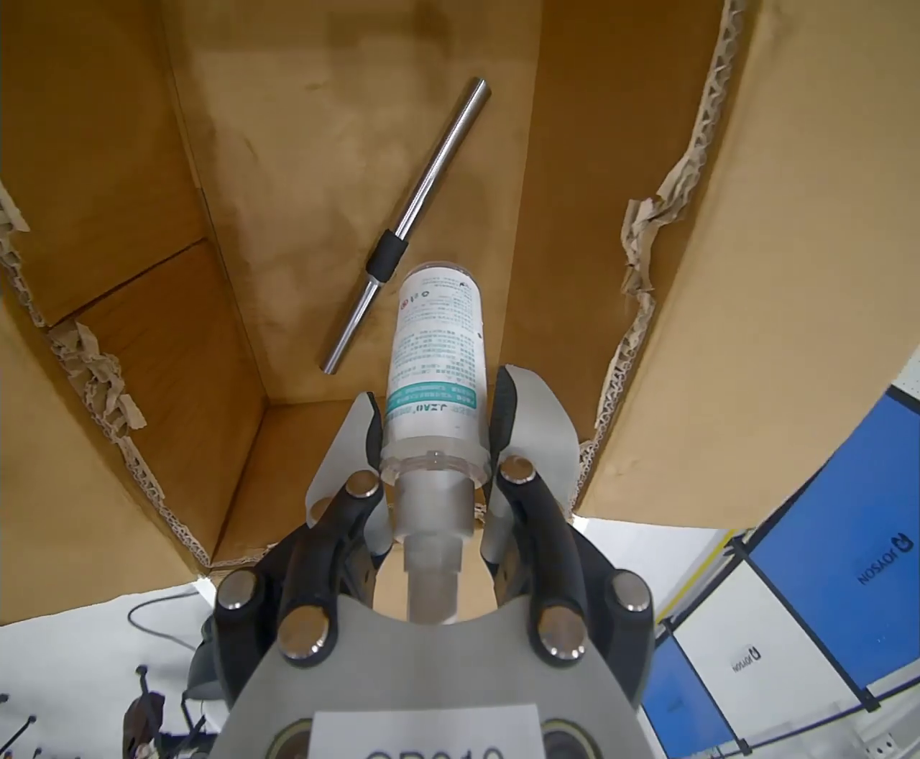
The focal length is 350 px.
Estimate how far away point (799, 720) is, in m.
1.860
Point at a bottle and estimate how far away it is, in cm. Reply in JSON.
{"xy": [435, 359], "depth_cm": 11.5}
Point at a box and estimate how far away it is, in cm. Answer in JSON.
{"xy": [790, 215], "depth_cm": 11.6}
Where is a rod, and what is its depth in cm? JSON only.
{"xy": [424, 194], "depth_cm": 22.9}
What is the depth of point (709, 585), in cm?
259.1
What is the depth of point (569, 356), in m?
0.206
